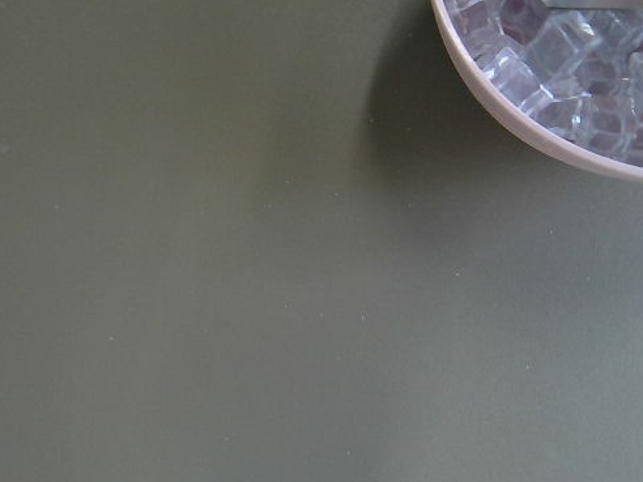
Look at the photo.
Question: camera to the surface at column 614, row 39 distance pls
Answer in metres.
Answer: Around 0.259 metres.

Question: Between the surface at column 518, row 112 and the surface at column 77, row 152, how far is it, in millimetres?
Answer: Around 238 millimetres.

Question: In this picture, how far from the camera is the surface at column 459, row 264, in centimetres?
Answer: Around 31.5 centimetres.

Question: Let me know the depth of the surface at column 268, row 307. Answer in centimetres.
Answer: Around 32.2 centimetres.

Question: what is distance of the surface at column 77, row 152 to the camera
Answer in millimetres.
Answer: Around 337 millimetres.

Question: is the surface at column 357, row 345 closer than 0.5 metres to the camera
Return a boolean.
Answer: True

